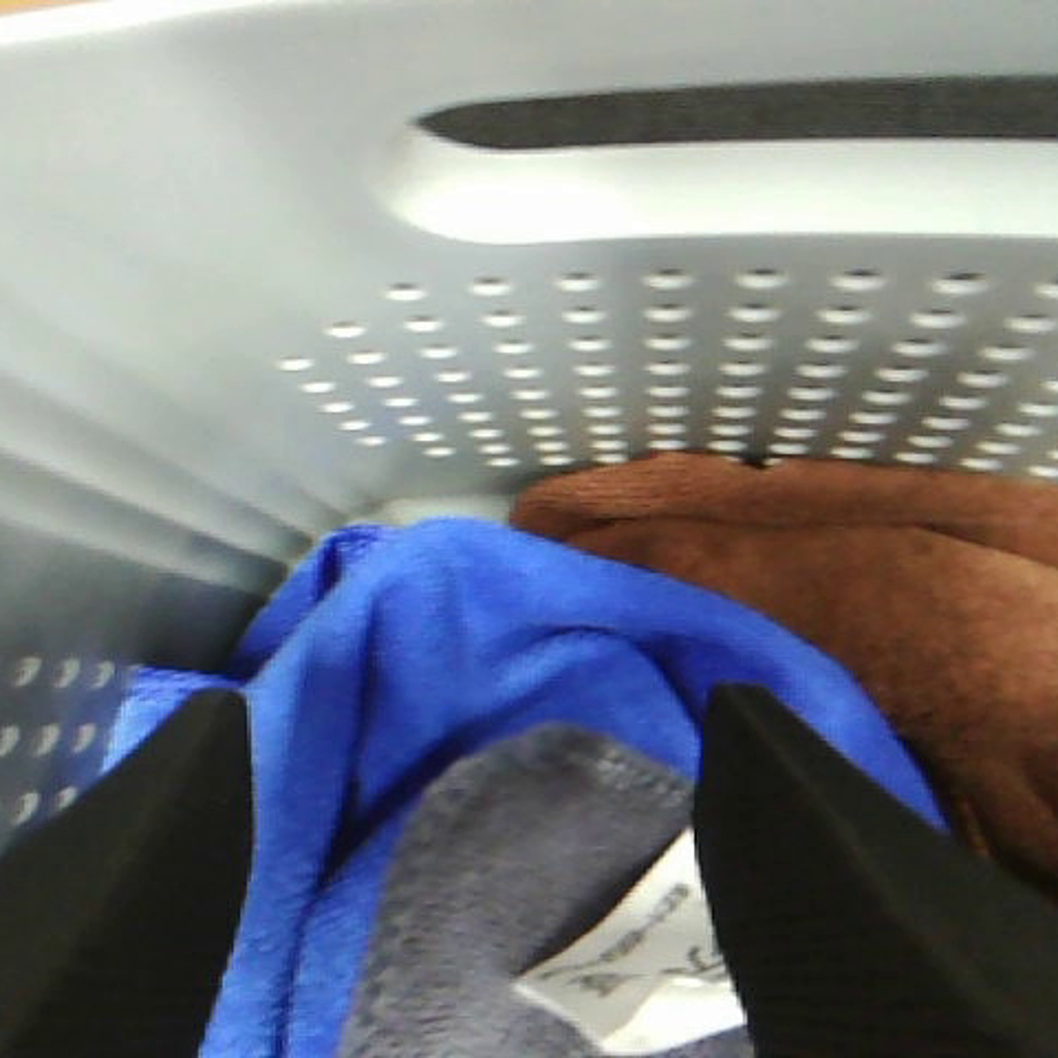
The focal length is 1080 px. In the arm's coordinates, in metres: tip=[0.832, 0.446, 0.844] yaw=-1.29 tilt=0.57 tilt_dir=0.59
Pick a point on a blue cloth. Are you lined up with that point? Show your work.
Blue cloth: at (433, 640)
Going straight down, the gripper lands at: (503, 750)
Gap right in the image ≈ -0.011 m
Gap up in the image ≈ 0.015 m
Image right, in the arm's axes = (cos(yaw), sin(yaw)) = (cos(-1.29), sin(-1.29)) = (0.277, -0.961)
Image up, in the arm's axes = (-sin(yaw), cos(yaw)) = (0.961, 0.277)
Move = gap right × image right + gap up × image up = -0.011 × (0.277, -0.961) + 0.015 × (0.961, 0.277) = (0.011, 0.015) m
Goal = tip + move = (0.832, 0.446) + (0.011, 0.015) = (0.843, 0.461) m
Distance to move = √(0.011² + 0.015²) = 0.019 m
Lined up (within 0.02 m)? 0.019 < 0.02, so yes
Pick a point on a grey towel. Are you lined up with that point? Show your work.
Grey towel: at (474, 893)
Going straight down, the gripper lands at: (503, 750)
Gap right in the image ≈ -0.003 m
Gap up in the image ≈ -0.017 m
Image right, in the arm's axes = (cos(yaw), sin(yaw)) = (cos(-1.29), sin(-1.29)) = (0.277, -0.961)
Image up, in the arm's axes = (-sin(yaw), cos(yaw)) = (0.961, 0.277)
Move = gap right × image right + gap up × image up = -0.003 × (0.277, -0.961) + (-0.017) × (0.961, 0.277) = (-0.017, -0.002) m
Goal = tip + move = (0.832, 0.446) + (-0.017, -0.002) = (0.815, 0.444) m
Distance to move = √((-0.017)² + (-0.002)²) = 0.017 m
Lined up (within 0.02 m)? 0.017 < 0.02, so yes
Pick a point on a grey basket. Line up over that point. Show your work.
Grey basket: at (102, 289)
Going straight down, the gripper lands at: (503, 750)
Gap right in the image ≈ -0.039 m
Gap up in the image ≈ 0.052 m
Image right, in the arm's axes = (cos(yaw), sin(yaw)) = (cos(-1.29), sin(-1.29)) = (0.277, -0.961)
Image up, in the arm's axes = (-sin(yaw), cos(yaw)) = (0.961, 0.277)
Move = gap right × image right + gap up × image up = -0.039 × (0.277, -0.961) + 0.052 × (0.961, 0.277) = (0.039, 0.052) m
Goal = tip + move = (0.832, 0.446) + (0.039, 0.052) = (0.871, 0.498) m
Distance to move = √(0.039² + 0.052²) = 0.065 m
Lined up before the move (within 0.02 m)? 0.065 ≥ 0.02, so no
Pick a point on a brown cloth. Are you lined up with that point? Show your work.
Brown cloth: at (915, 620)
Going straight down, the gripper lands at: (503, 750)
Gap right in the image ≈ 0.062 m
Gap up in the image ≈ 0.021 m
Image right, in the arm's axes = (cos(yaw), sin(yaw)) = (cos(-1.29), sin(-1.29)) = (0.277, -0.961)
Image up, in the arm's axes = (-sin(yaw), cos(yaw)) = (0.961, 0.277)
Move = gap right × image right + gap up × image up = 0.062 × (0.277, -0.961) + 0.021 × (0.961, 0.277) = (0.037, -0.054) m
Goal = tip + move = (0.832, 0.446) + (0.037, -0.054) = (0.869, 0.392) m
Distance to move = √(0.037² + (-0.054)²) = 0.065 m
Lined up (within 0.02 m)? 0.065 ≥ 0.02, so no
